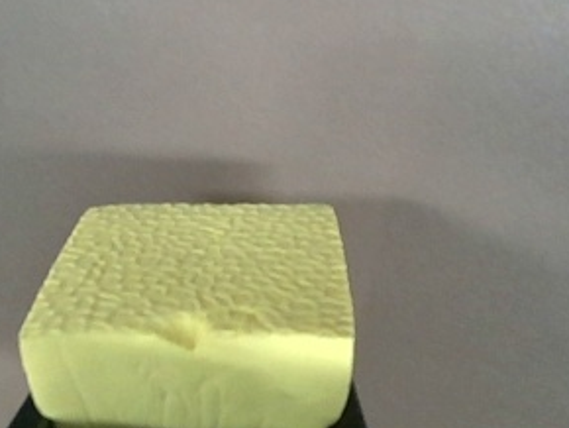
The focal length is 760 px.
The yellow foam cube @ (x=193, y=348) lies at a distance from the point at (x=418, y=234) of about 111 mm.
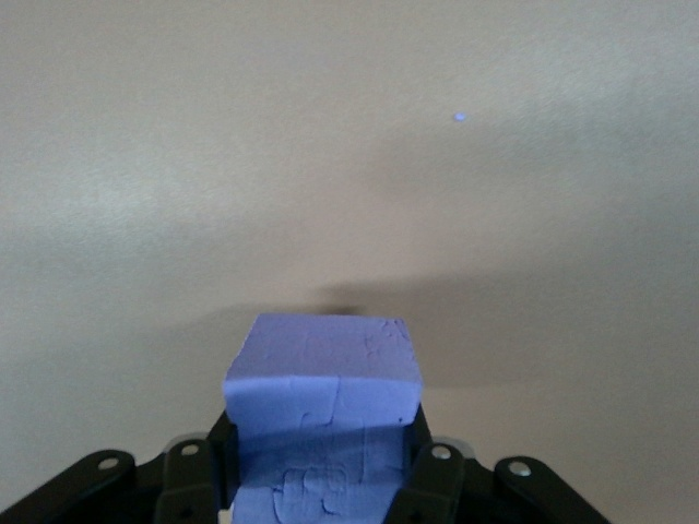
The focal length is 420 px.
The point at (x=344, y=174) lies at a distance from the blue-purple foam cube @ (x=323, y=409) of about 124 mm.
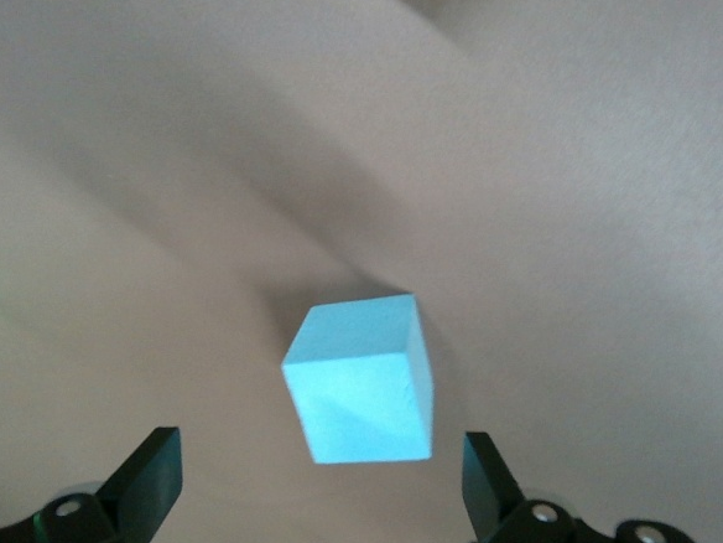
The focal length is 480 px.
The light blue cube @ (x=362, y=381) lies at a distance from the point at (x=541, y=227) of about 114 mm.
